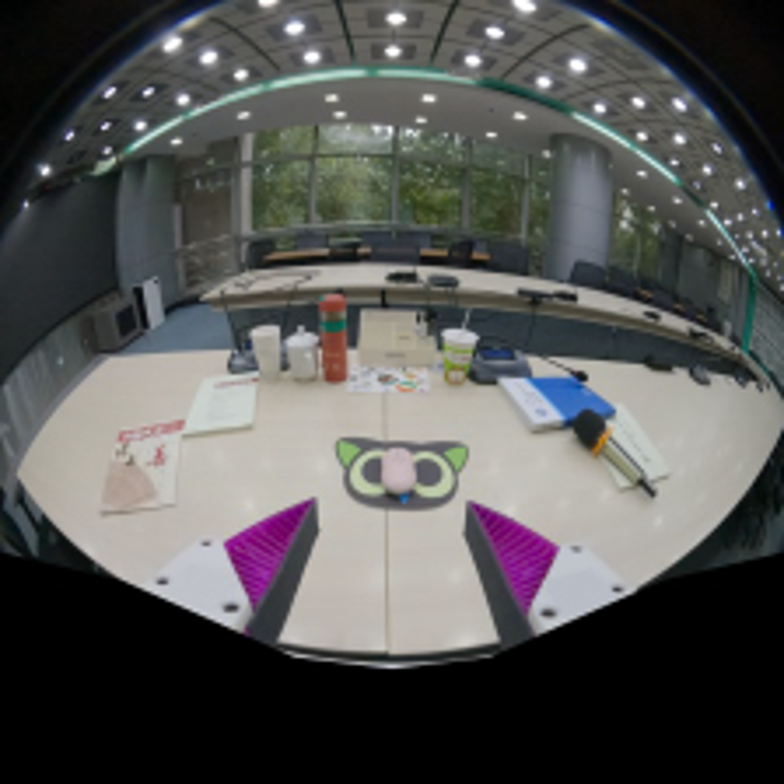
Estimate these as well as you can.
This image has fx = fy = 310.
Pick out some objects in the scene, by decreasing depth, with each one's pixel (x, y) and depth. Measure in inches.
beige box: [386, 337], 35.0 in
black microphone: [243, 358], 32.8 in
sticker sheet: [362, 379], 31.8 in
white lidded mug: [302, 348], 28.7 in
green paper cup: [456, 344], 28.6 in
white cup: [264, 341], 28.3 in
red thermos bottle: [330, 309], 27.5 in
blue book: [547, 404], 26.9 in
white notebook: [533, 407], 26.5 in
white notebook: [222, 404], 26.3 in
cat face mouse pad: [439, 463], 21.7 in
black microphone: [593, 432], 21.6 in
pink computer mouse: [397, 467], 19.6 in

